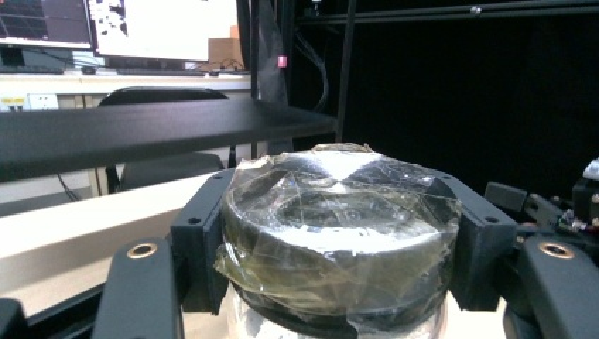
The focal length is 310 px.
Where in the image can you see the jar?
[338, 233]

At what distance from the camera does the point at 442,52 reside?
115.4 centimetres

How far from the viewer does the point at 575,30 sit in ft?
2.87

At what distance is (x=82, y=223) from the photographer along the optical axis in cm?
45.7

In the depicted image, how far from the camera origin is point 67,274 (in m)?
0.35

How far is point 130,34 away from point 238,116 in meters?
1.60

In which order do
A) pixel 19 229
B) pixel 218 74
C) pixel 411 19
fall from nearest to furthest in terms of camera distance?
pixel 19 229
pixel 411 19
pixel 218 74

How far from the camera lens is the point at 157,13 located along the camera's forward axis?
65.28 inches

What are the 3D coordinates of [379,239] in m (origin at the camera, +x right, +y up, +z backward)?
(0.017, -0.014, -0.064)

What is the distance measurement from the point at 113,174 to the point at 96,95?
35.5cm

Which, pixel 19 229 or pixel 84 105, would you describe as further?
pixel 84 105

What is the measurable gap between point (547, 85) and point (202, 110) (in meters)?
1.06

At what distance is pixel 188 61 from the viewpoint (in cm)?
183.2

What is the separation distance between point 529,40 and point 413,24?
38.3cm

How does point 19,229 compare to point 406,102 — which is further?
point 406,102

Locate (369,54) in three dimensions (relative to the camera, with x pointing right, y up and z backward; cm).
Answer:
(31.9, 52.8, -140.0)

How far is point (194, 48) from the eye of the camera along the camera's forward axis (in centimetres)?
181.9

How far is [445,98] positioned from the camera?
1187 mm
